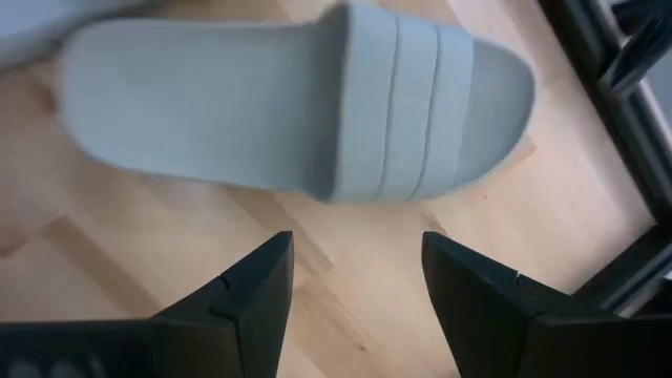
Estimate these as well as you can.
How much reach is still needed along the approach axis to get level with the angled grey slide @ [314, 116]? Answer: The fingertips would draw level with the angled grey slide @ [314, 116] after a forward move of 0.094 metres.
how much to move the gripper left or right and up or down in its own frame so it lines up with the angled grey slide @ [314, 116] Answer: In the end effector's frame, pointing the fingers straight at the angled grey slide @ [314, 116] calls for a shift of 0.021 metres to the left and 0.026 metres up.
